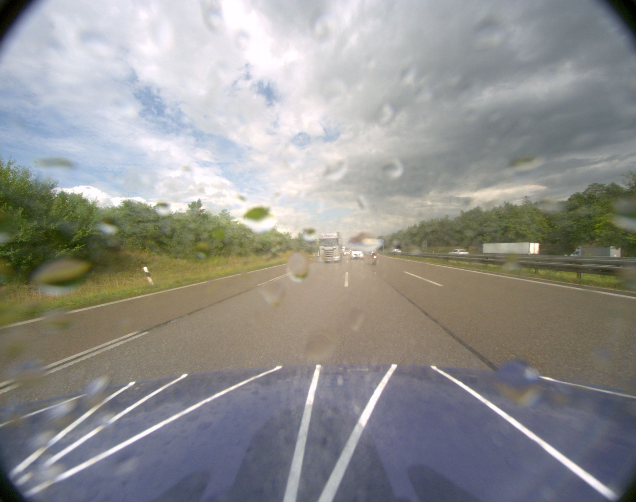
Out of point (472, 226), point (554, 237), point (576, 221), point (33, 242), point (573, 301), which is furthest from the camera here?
point (472, 226)

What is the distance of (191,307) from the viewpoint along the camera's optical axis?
275 inches

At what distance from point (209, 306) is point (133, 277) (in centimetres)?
1169

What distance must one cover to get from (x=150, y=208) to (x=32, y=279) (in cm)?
1040

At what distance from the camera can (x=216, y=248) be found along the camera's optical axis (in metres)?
26.3

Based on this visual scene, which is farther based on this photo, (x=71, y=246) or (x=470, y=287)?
(x=71, y=246)

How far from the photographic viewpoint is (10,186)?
9332 millimetres

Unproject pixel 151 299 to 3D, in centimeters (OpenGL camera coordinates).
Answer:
(-629, -173, -835)

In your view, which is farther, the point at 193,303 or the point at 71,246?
the point at 71,246

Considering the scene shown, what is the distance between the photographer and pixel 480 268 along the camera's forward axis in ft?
49.5

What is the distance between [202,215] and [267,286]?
20709 mm

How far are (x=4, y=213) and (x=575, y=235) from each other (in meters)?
81.9

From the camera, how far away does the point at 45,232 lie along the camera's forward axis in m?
10.9

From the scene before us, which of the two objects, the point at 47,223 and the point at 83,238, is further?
the point at 83,238

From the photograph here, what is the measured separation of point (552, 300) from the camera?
6.64 m

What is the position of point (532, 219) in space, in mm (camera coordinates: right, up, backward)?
(59172, 9562, -62018)

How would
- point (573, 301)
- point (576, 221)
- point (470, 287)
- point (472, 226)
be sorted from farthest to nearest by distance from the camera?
point (472, 226)
point (576, 221)
point (470, 287)
point (573, 301)

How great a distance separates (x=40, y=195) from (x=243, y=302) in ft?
41.2

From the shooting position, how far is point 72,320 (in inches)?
232

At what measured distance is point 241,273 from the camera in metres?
17.2

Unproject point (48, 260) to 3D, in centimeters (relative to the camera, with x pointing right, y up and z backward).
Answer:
(-1297, -31, -1070)

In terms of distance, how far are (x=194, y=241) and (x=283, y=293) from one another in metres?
17.8

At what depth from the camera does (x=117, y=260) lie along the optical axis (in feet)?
50.8
